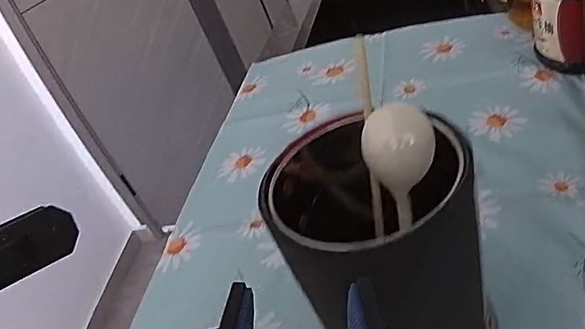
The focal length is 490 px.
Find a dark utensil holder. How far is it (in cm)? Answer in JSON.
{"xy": [422, 272], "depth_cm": 20.9}
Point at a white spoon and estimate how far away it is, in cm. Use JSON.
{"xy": [400, 140], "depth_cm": 25.0}
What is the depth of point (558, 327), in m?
0.29
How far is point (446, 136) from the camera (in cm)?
23.5
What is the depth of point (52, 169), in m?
1.61
